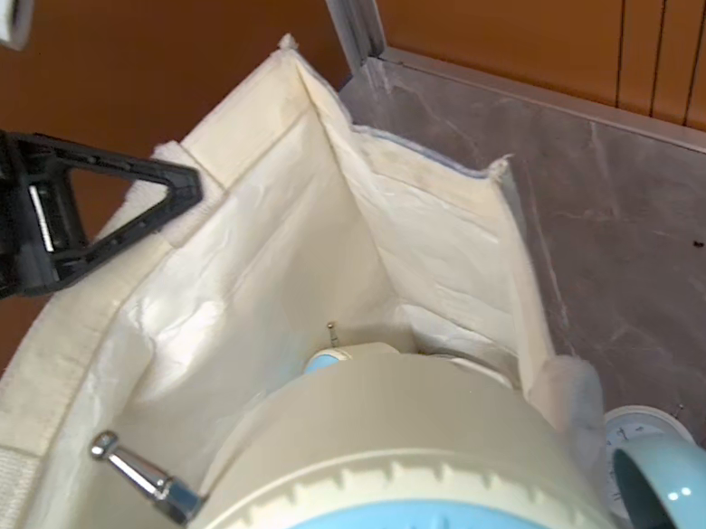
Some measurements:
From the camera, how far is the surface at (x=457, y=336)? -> 44.3 centimetres
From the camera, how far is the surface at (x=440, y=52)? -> 80.0 centimetres
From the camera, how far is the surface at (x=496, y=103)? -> 69.7 centimetres
